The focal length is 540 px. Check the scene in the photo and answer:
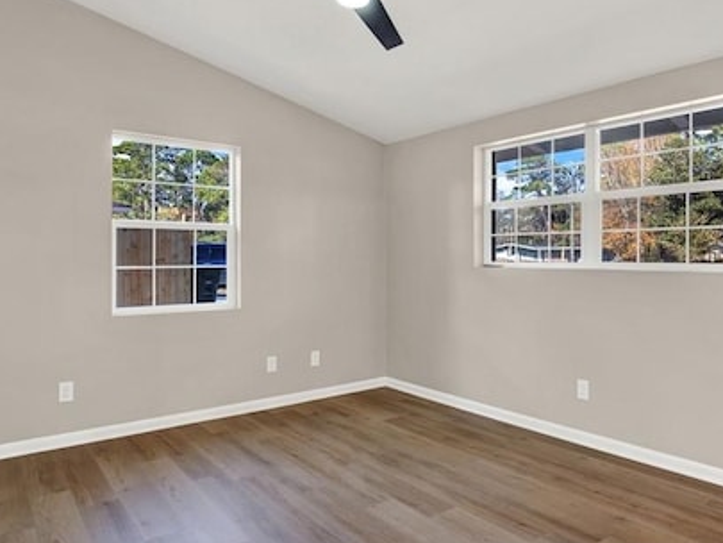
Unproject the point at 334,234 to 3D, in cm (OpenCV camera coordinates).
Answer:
(-24, -35, 510)

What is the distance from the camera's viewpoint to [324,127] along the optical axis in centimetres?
501

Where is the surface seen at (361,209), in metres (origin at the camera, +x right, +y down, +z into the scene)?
(0.01, -0.60, 5.27)

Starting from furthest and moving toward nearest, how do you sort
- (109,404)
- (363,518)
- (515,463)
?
(109,404), (515,463), (363,518)

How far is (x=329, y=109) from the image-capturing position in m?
4.84

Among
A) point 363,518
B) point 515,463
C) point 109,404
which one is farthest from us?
point 109,404

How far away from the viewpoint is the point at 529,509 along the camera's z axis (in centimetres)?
273

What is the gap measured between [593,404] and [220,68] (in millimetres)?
3787

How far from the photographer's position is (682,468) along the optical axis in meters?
3.12

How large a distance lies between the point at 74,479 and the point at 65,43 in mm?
2829

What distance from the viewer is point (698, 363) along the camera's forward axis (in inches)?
120

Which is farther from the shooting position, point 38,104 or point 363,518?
point 38,104

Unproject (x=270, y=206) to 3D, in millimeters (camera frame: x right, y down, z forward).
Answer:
(-769, -564, 4723)

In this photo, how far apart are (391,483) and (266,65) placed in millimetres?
3119

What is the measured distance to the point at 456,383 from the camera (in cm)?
466

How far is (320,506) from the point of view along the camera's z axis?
285 cm

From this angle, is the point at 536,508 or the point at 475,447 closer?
the point at 536,508

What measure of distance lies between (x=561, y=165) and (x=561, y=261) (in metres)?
0.71

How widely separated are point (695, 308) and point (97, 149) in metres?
4.05

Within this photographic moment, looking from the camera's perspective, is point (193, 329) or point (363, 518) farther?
point (193, 329)

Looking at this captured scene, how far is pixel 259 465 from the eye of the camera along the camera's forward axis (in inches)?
135

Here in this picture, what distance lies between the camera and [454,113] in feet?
14.3

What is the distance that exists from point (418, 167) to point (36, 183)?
298 cm
